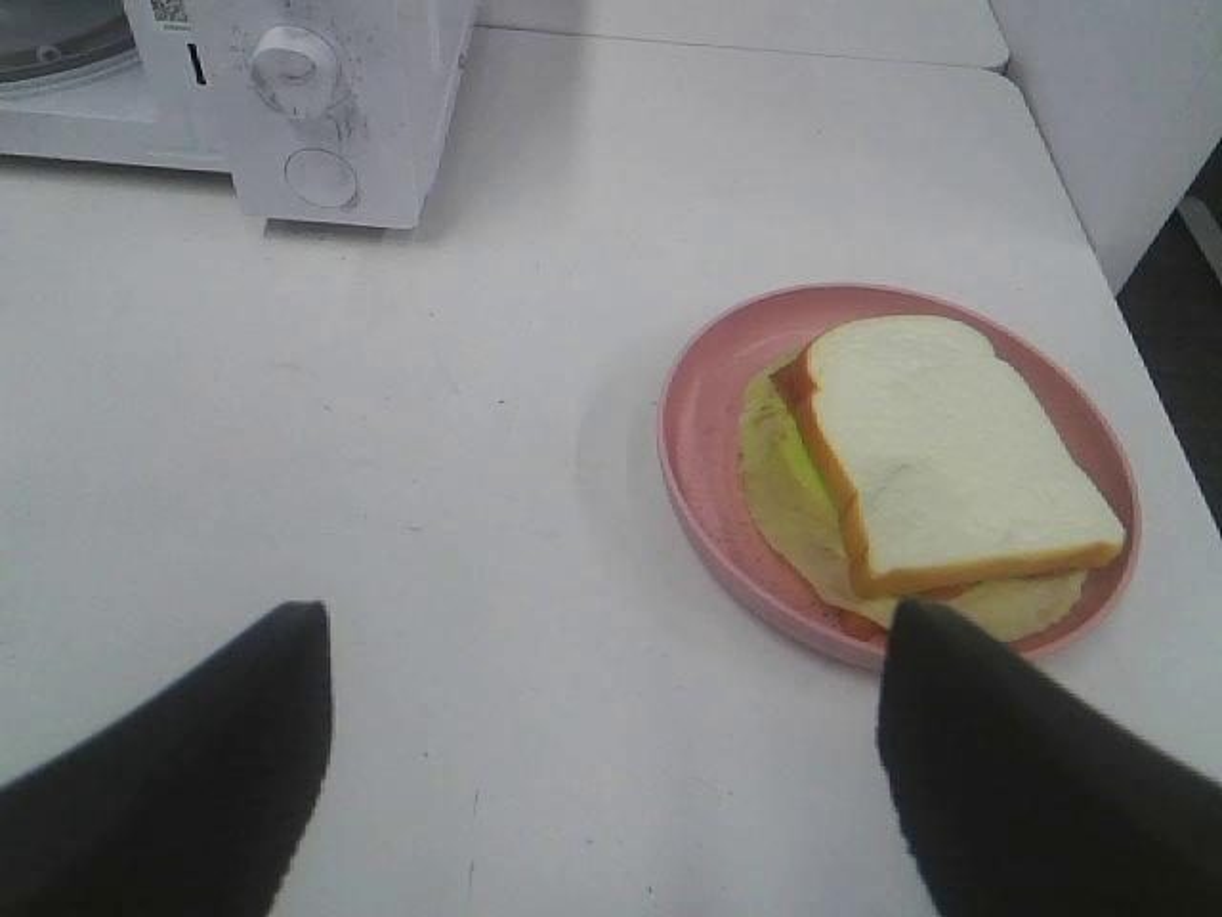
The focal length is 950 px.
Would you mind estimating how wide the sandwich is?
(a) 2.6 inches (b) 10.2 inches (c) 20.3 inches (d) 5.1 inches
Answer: d
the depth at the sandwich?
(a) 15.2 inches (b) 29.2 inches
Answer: a
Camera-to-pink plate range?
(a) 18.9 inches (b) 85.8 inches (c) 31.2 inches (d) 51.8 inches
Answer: a
